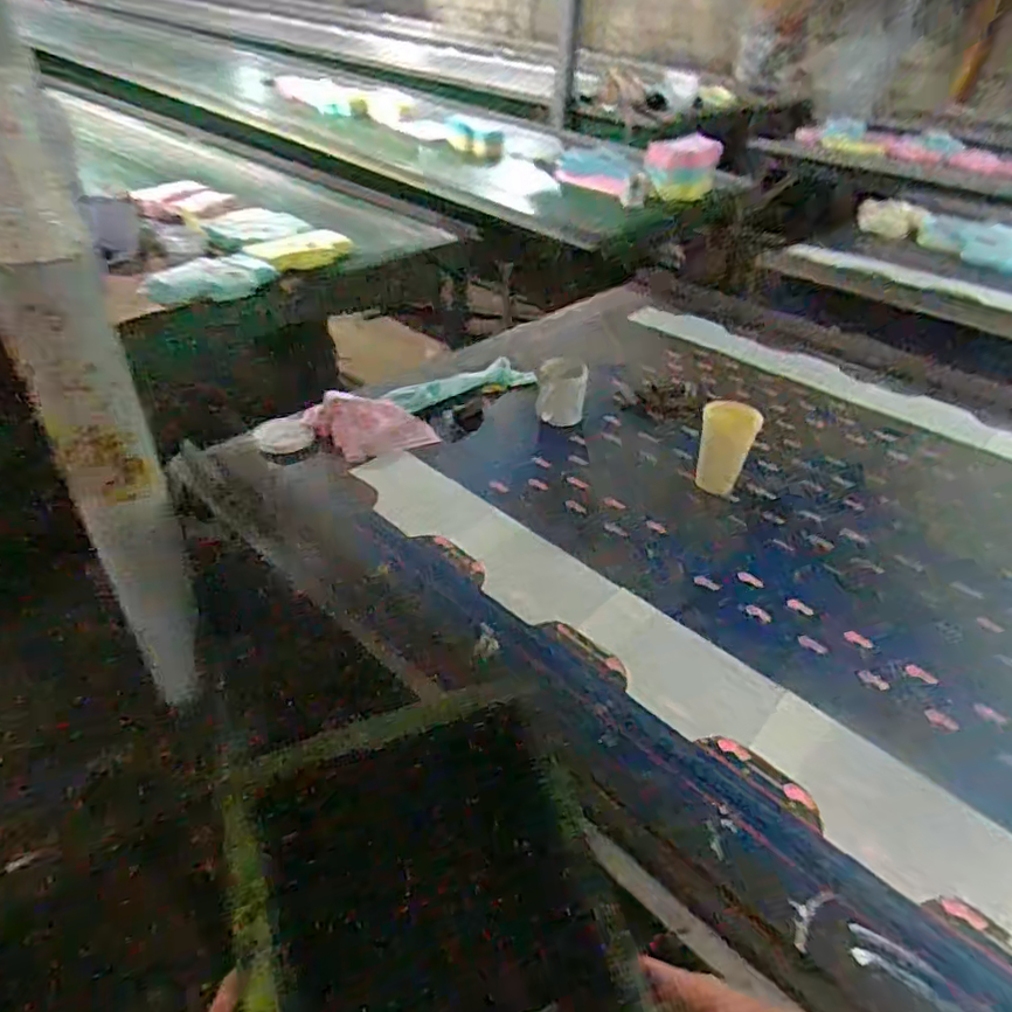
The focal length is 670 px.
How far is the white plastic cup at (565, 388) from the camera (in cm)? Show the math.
Edge pixels: (561, 357), (561, 428)
Real size ~ 12.4 cm
Apparent size = 428 - 357 = 71 px
Depth = focal length * real size / apparent size = 670 * 12.4 / 71 = 117.0 cm
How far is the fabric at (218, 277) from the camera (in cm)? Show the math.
Edge pixels: (141, 289), (279, 273)
Real size ~ 33.8 cm
Apparent size = sqrt((279 - 141)**2 + (289 - 273)**2) = 139 px
Depth = focal length * real size / apparent size = 670 * 33.8 / 139 = 162.9 cm
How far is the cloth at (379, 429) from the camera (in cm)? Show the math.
Edge pixels: (307, 424), (429, 425)
Real size ~ 20.8 cm
Apparent size = sqrt((429 - 307)**2 + (425 - 424)**2) = 122 px
Depth = focal length * real size / apparent size = 670 * 20.8 / 122 = 114.2 cm
